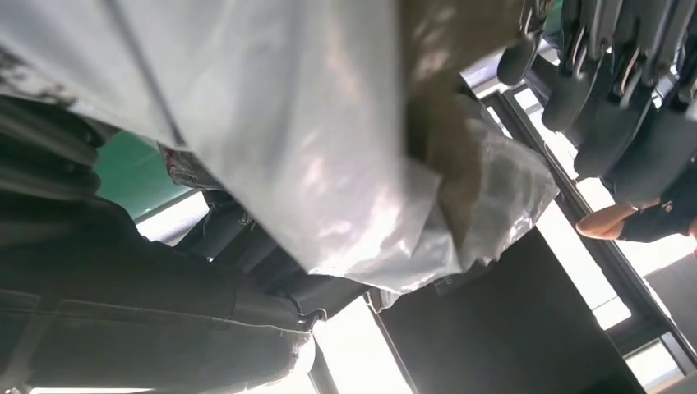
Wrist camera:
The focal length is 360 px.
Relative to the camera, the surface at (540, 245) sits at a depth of 28.3 cm.
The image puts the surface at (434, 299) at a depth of 27.8 cm.
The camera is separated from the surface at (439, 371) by 26.6 cm.
